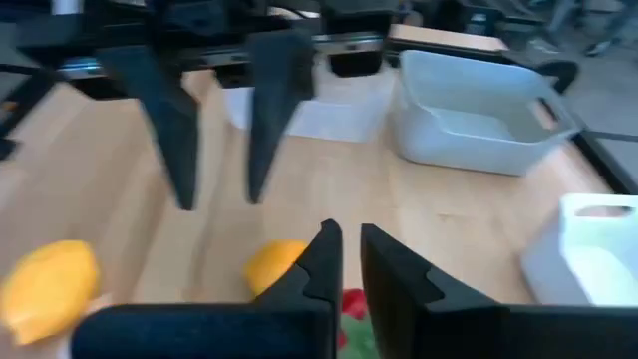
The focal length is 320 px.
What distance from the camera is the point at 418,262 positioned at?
77mm

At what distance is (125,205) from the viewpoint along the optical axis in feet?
1.006

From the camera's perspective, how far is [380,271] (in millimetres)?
81

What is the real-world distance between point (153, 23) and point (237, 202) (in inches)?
7.79

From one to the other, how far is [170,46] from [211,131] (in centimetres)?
23.1

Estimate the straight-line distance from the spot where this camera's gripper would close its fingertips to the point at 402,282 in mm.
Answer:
42

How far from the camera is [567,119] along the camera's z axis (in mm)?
378

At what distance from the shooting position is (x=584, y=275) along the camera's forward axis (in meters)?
0.326

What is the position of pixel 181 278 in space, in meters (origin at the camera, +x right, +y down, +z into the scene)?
(-0.117, 0.081, 0.269)

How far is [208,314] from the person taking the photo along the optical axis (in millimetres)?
35

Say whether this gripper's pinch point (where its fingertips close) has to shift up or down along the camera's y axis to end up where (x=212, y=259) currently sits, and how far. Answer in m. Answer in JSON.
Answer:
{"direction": "down", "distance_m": 0.050}

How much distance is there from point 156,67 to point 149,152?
0.768 feet

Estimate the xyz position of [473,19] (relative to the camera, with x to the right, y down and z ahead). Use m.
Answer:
(0.899, -0.966, 1.907)

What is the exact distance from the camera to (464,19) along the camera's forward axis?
1.914 m

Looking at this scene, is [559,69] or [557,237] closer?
[557,237]

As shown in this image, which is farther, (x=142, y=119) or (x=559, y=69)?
(x=559, y=69)

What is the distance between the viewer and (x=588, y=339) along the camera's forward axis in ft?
0.118

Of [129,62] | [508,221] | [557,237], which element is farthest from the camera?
[508,221]

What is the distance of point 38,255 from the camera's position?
0.219 m

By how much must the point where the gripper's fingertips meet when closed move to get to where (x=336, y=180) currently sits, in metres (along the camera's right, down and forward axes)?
(0.006, -0.020, 0.259)

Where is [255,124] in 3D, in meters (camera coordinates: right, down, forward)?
(-0.032, -0.028, 0.155)

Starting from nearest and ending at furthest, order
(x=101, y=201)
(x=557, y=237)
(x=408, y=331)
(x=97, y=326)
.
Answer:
(x=97, y=326), (x=408, y=331), (x=557, y=237), (x=101, y=201)

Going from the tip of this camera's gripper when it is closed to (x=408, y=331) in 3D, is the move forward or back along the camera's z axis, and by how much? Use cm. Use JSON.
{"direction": "back", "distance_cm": 4.4}

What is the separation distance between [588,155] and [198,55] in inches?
21.00

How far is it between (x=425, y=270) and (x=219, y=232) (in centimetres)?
26.0

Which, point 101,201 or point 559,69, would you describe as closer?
point 101,201

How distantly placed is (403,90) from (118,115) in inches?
13.58
